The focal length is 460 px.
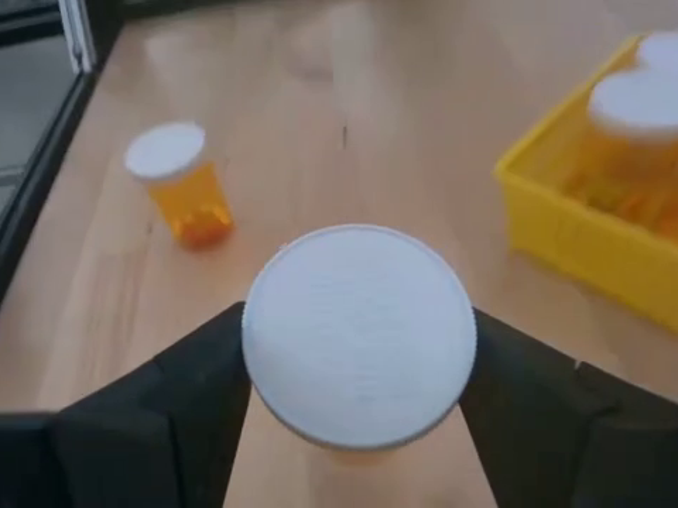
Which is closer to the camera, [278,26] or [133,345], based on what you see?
[133,345]

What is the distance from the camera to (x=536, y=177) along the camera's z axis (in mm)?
241

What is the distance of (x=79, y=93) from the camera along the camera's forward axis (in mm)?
425

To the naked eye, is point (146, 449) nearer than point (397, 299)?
Yes

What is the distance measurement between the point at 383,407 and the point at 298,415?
16 mm

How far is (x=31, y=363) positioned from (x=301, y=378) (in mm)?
231

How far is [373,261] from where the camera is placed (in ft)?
0.332

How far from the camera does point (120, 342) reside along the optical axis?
0.812 feet

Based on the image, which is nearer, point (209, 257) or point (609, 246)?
point (609, 246)

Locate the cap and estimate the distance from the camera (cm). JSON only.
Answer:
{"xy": [269, 354], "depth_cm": 9.0}

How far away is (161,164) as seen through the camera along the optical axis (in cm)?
23.5

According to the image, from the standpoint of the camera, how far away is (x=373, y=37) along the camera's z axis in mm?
425

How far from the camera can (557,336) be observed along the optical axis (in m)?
0.224

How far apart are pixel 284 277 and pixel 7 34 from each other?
643 millimetres

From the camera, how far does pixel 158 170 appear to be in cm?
23.2

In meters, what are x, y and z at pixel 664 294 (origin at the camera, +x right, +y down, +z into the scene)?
(0.134, 0.017, 0.197)

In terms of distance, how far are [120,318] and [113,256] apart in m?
0.052

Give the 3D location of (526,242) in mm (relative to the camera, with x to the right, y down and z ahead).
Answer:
(97, -6, 245)
